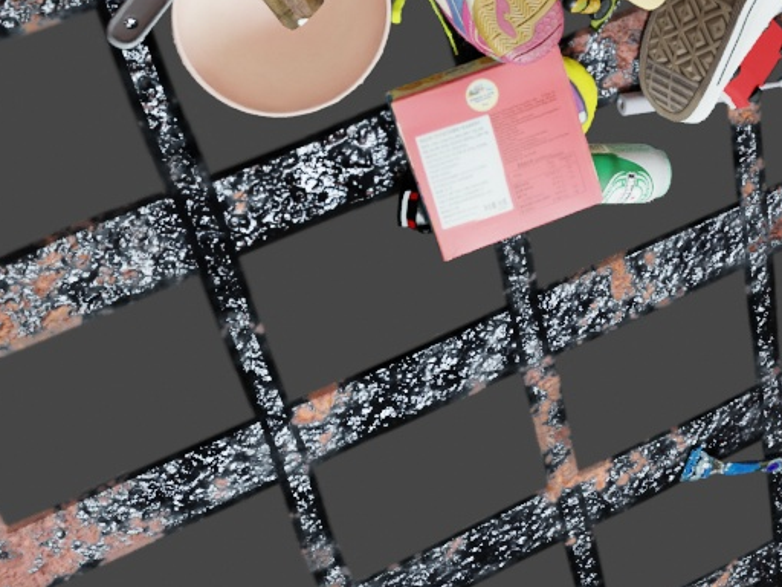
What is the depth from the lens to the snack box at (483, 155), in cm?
114.3
